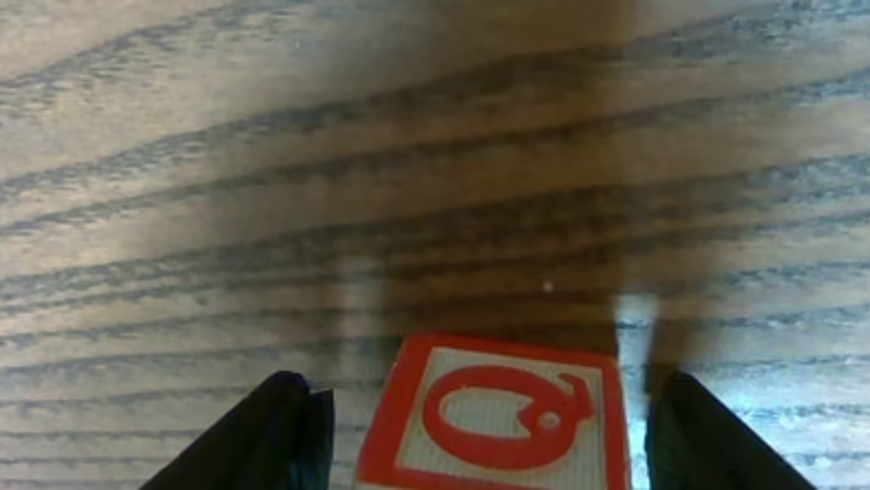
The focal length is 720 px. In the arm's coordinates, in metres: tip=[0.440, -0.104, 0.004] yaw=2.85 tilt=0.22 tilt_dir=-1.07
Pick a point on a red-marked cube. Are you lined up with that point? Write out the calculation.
Red-marked cube: pixel (491, 429)
Spot straight below the gripper: (456, 413)
Offset right in the picture ≈ 0.006 m
Offset up in the picture ≈ 0.007 m, ignoring height (the point only appears below the landing spot because of the viewpoint)
Picture right, in the arm's axes = (cos(yaw), sin(yaw)) = (cos(2.85), sin(2.85)) = (-0.958, 0.287)
Picture up, in the arm's axes = (-sin(yaw), cos(yaw)) = (-0.287, -0.958)
Move = offset right × picture right + offset up × picture up = 0.006 × (-0.958, 0.287) + 0.007 × (-0.287, -0.958) = (-0.008, -0.005) m
New position = tip + move = (0.440, -0.104) + (-0.008, -0.005) = (0.432, -0.109) m
Length of the move = √((-0.008)² + (-0.005)²) = 0.009 m
Lined up (within 0.02 m)? 0.009 < 0.02, so yes
